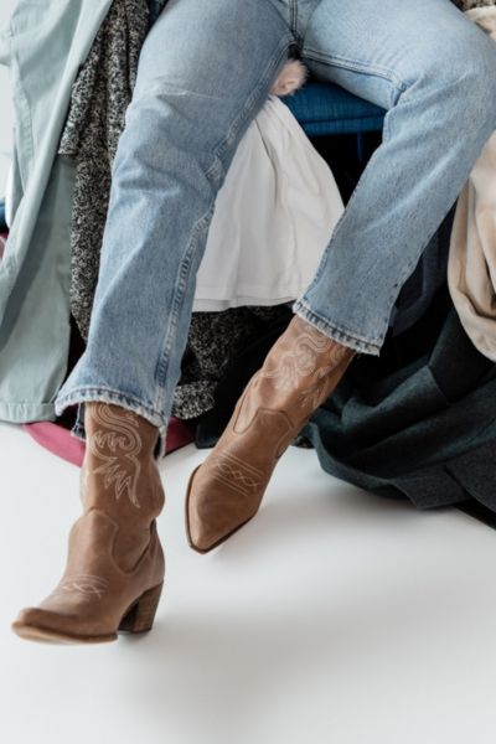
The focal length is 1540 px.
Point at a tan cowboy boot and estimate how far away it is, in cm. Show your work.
Location: (109, 538)
Edge pixels: (87, 642), (134, 414)
Size in the image = √((134 - 87)² + (642 - 414)²) = 233 px
Actual size ≈ 30.8 cm
Distance = focal length × actual size / size in the image = 1540 × 30.8 / 233 = 203.6 cm
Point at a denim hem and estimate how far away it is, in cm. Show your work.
Location: (115, 401)
Edge pixels: (57, 397), (168, 427)
Size in the image = √((168 - 57)² + (427 - 397)²) = 115 px
Actual size ≈ 15.5 cm
Distance = focal length × actual size / size in the image = 1540 × 15.5 / 115 = 207.6 cm
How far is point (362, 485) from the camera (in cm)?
240.2
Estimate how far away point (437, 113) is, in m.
2.31
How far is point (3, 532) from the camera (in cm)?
238.1
